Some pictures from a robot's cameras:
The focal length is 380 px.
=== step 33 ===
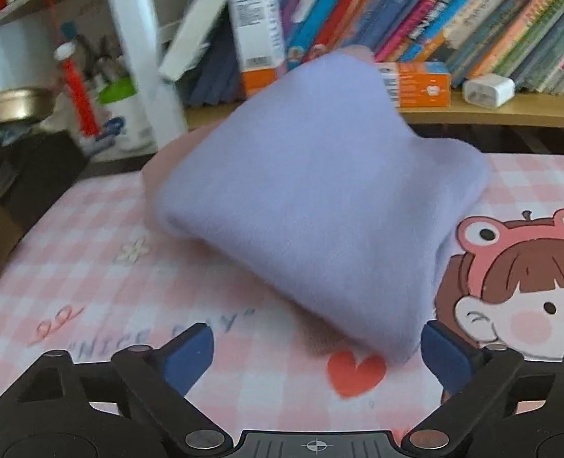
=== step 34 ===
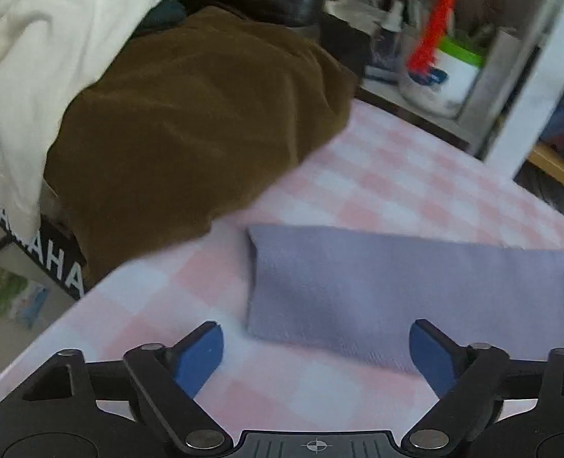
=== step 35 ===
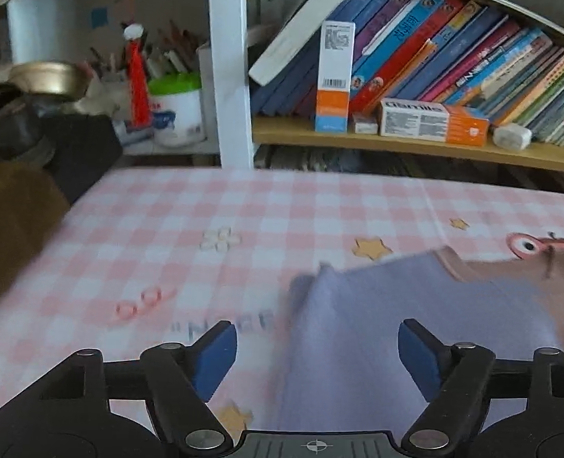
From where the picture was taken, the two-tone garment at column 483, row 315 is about 9.6 inches away.
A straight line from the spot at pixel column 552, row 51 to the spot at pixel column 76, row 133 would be 27.2 inches long.
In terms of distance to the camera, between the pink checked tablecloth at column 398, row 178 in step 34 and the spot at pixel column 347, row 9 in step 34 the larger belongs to the spot at pixel column 347, row 9 in step 34.
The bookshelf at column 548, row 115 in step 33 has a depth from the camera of 13.5 inches.
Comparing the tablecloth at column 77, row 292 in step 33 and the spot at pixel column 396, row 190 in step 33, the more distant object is the tablecloth at column 77, row 292 in step 33.
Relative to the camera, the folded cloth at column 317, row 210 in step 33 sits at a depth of 8.9 inches.
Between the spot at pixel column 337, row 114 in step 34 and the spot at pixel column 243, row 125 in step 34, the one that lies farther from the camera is the spot at pixel column 337, row 114 in step 34.
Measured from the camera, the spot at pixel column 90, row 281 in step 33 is 12.6 inches away.
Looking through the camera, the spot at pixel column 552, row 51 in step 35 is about 16.4 inches away.
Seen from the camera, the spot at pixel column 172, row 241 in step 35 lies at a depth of 14.1 inches.
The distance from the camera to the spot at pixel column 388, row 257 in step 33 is 8.1 inches.
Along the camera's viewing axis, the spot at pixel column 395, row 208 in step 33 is 9.3 inches out.
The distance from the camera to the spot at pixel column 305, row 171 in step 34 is 10.9 inches.
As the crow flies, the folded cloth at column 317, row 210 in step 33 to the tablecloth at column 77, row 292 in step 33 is 9.3 inches.
